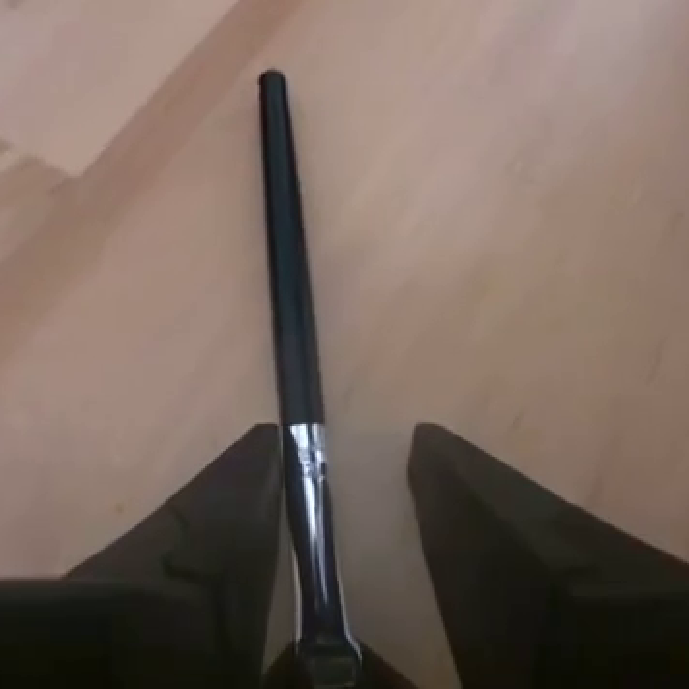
the glossy black brush at (295, 304) offset left or right of the jaws (millimeters):
left 10
forward gap from the fingertips along the tool axis to the glossy black brush at (295, 304) (millimeters):
18
Up/down (gripper camera) from the tool axis to the glossy black brush at (295, 304):
up
